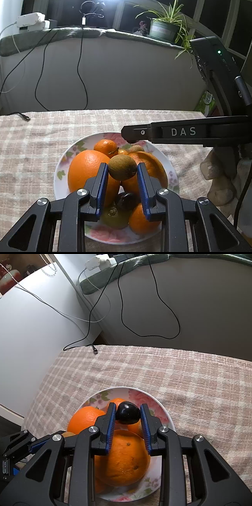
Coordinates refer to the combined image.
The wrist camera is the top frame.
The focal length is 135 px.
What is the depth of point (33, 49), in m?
0.340
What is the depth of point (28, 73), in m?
0.393
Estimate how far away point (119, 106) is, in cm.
66.5
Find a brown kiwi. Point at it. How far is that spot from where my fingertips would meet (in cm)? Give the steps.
Where the fingertips would meet: at (123, 167), depth ≈ 13.1 cm
Brown kiwi: at (122, 167), depth ≈ 11.3 cm
Ahead = object depth − fingertip depth = 11.3 − 13.1 = -1.8 cm
Right of the fingertips ≈ 0.0 cm
Down from the fingertips ≈ -0.5 cm
Distance = √(ahead² + right² + down²) = √((-1.8)² + 0.0² + (-0.5)²) = 1.9 cm
